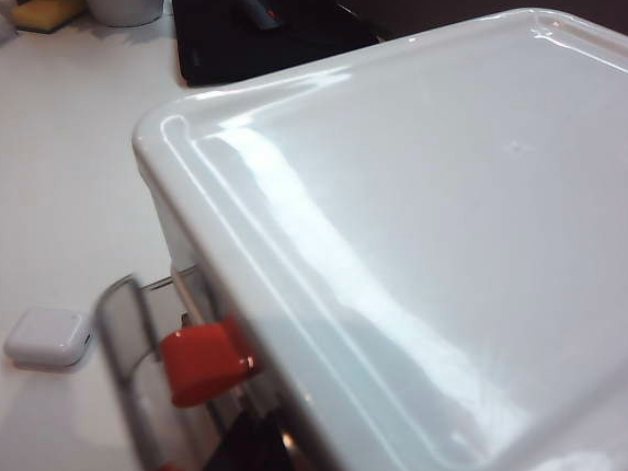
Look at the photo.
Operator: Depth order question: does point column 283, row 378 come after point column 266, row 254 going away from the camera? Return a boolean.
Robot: false
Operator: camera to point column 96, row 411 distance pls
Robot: The camera is 0.335 m from point column 96, row 411.
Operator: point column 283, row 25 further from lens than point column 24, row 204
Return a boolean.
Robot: true
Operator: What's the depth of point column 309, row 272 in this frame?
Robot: Looks like 0.110 m.
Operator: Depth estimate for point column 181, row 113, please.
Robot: Roughly 0.148 m.
